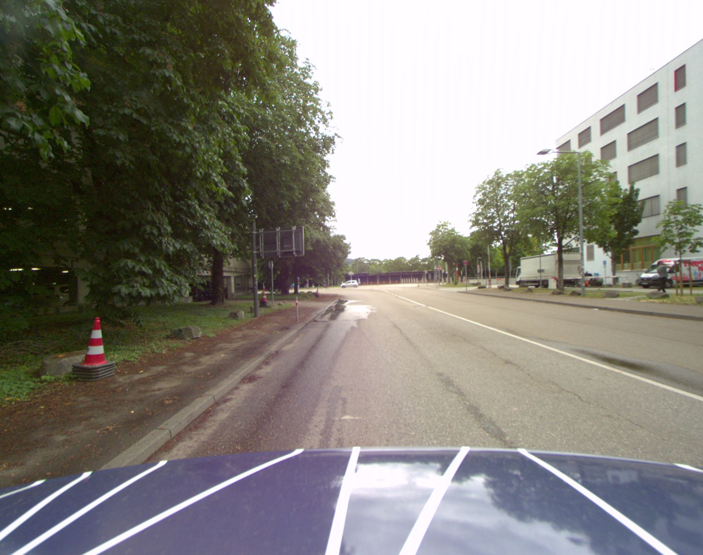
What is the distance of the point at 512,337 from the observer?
8798mm

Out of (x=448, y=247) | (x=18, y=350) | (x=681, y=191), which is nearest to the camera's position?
(x=18, y=350)

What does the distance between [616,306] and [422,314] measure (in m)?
8.27

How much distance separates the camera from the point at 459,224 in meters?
53.7

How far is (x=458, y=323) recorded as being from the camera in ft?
38.9

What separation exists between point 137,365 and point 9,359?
2.27 m

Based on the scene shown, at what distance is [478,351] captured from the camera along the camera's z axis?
739cm

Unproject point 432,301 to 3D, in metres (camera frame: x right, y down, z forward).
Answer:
(5.79, 1.73, 22.81)

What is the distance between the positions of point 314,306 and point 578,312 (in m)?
15.7

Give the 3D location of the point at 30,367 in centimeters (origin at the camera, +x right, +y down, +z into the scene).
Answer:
(-582, 163, 590)

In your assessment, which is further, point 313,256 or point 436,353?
point 313,256

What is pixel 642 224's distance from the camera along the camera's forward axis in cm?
3256

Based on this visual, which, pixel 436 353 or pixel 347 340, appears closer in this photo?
pixel 436 353

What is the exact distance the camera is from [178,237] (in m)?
8.22

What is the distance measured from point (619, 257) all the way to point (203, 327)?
3781 centimetres

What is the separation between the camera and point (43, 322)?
1086 cm

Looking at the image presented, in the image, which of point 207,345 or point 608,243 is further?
point 608,243

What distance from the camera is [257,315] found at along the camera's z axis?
14.0 m

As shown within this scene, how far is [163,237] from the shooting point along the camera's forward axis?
724 cm

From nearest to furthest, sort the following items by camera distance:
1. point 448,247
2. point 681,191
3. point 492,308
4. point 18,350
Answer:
1. point 18,350
2. point 492,308
3. point 681,191
4. point 448,247

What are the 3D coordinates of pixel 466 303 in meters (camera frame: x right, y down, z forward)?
(7.10, 1.63, 19.79)

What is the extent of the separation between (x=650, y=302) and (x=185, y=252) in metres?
18.1

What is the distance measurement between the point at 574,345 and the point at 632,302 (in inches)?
414
